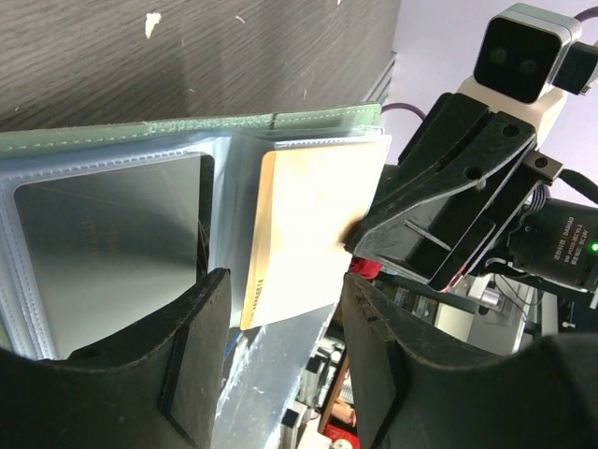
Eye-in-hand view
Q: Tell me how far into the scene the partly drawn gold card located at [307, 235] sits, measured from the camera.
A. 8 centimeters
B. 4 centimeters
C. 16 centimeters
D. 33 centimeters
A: C
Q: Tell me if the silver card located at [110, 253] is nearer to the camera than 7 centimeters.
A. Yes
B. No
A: B
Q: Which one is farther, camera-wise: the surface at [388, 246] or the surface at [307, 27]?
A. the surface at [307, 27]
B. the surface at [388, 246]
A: A
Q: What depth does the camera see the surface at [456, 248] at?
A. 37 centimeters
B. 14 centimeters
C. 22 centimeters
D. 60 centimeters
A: C
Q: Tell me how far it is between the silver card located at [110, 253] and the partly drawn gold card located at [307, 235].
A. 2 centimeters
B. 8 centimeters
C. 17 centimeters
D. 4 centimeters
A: B
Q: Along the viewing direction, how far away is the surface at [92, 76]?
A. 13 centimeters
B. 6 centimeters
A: A
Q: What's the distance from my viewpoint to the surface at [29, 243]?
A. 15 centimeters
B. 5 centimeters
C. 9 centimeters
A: C
